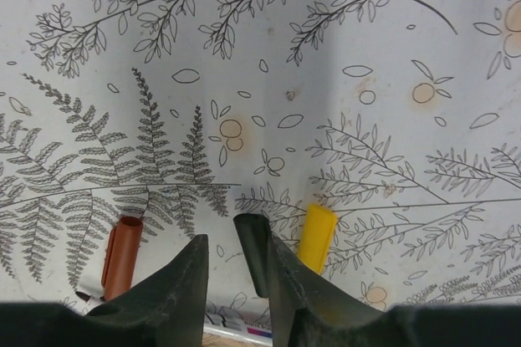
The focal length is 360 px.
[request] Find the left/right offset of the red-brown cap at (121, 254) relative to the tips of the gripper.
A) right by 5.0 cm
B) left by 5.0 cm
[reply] B
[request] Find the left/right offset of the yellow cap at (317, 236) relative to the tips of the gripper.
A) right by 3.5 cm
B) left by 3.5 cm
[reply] A
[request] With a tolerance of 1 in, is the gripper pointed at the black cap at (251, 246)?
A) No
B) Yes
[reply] B
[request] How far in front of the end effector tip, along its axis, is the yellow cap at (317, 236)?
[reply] 0.7 cm
